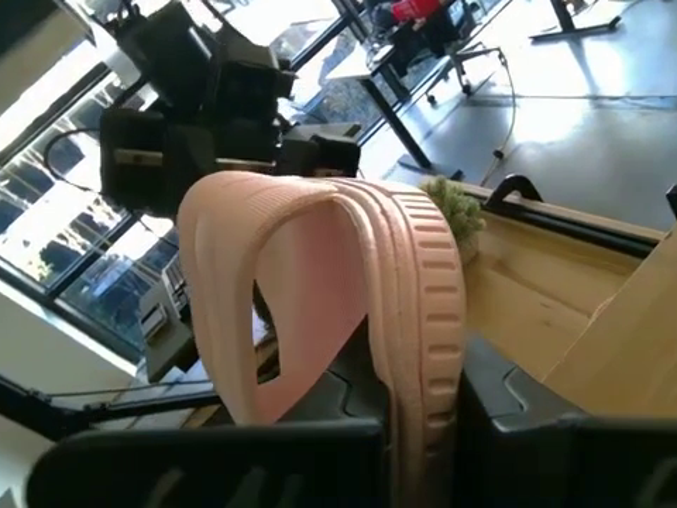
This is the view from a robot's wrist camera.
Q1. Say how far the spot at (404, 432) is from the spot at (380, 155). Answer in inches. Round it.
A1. 133in

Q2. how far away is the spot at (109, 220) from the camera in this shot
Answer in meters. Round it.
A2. 3.52m

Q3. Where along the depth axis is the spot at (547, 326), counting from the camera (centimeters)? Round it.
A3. 54cm

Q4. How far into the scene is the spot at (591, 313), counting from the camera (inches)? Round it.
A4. 20in

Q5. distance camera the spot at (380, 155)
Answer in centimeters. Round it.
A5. 335cm

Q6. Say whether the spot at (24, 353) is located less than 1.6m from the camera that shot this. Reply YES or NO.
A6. NO

